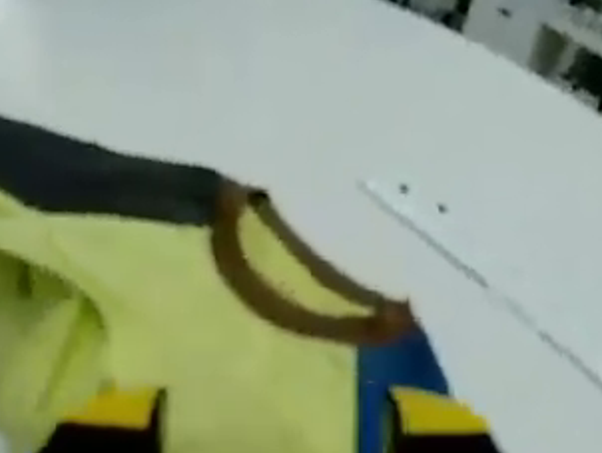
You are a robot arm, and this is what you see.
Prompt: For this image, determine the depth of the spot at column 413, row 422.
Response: That's 0.092 meters.

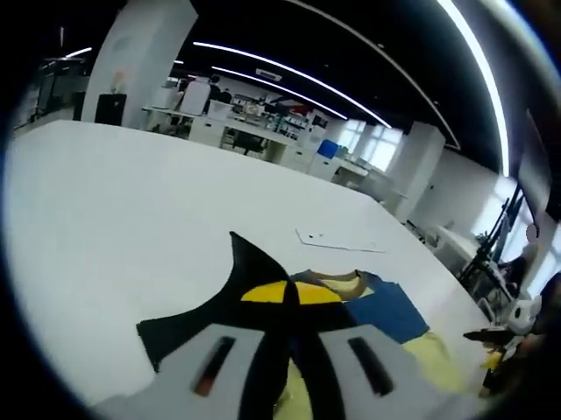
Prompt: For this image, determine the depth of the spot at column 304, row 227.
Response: That's 0.455 meters.

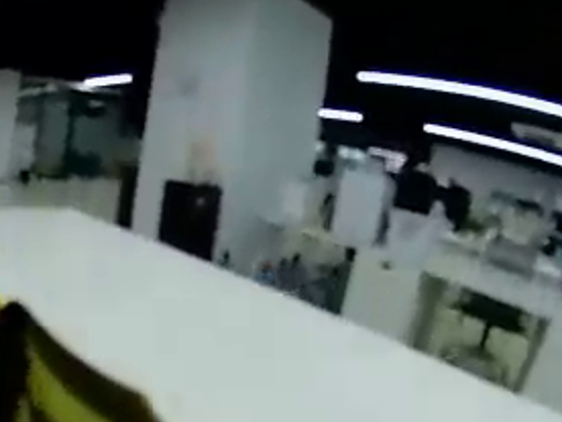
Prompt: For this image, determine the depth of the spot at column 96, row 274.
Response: That's 1.019 meters.

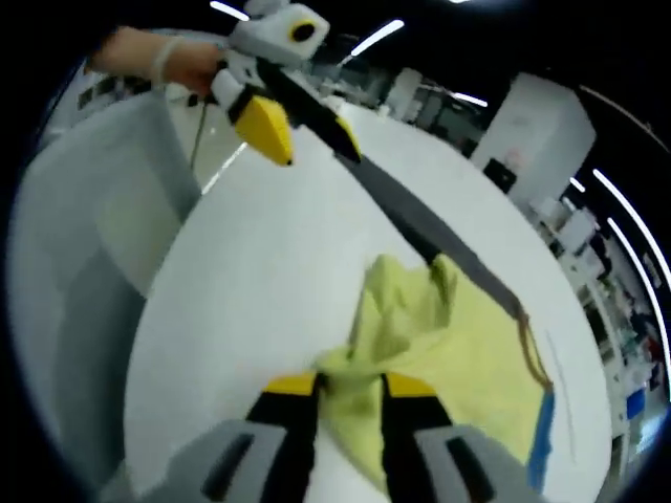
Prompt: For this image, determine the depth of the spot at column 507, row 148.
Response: That's 1.825 meters.

